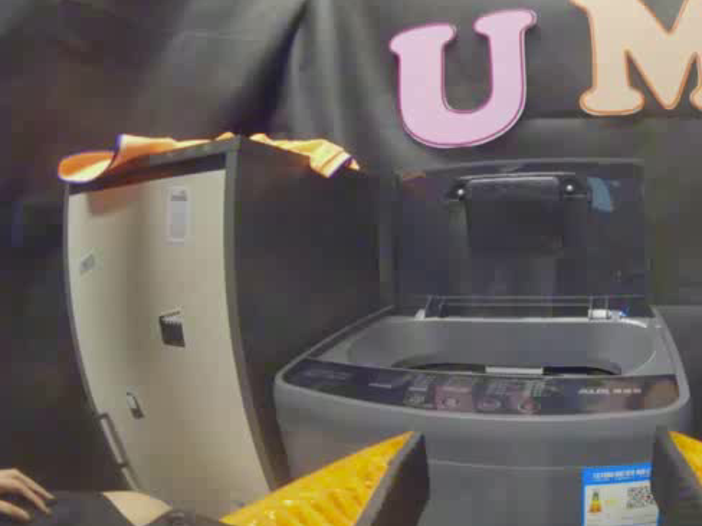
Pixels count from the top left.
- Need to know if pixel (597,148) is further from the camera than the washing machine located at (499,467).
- Yes.
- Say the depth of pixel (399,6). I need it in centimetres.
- 86.5 centimetres.
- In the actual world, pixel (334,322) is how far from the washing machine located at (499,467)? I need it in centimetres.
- 31.4 centimetres.
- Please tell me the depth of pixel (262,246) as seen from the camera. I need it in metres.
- 0.467 metres.
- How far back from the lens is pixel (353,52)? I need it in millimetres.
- 931 millimetres.
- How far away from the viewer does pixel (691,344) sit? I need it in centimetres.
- 61.6 centimetres.
